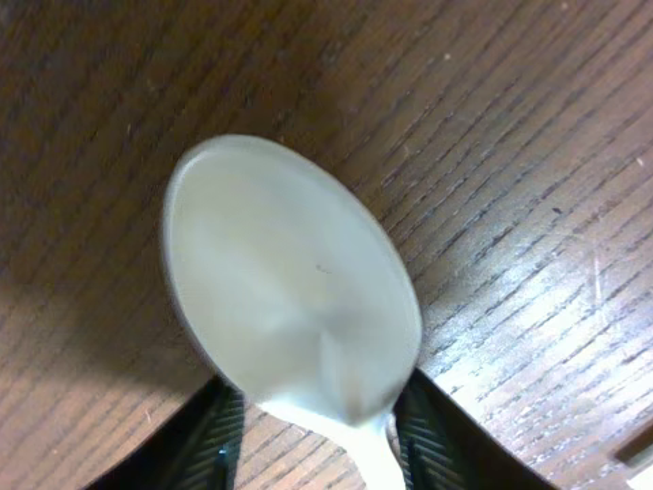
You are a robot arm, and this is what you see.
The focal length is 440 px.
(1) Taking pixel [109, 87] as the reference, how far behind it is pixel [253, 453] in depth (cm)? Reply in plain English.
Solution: Around 3.3 centimeters deeper.
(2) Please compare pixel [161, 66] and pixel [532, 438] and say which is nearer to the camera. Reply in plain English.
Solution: That's pixel [161, 66].
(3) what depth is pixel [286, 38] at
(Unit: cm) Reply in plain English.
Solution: Pixel [286, 38] sits about 6.3 centimeters away.
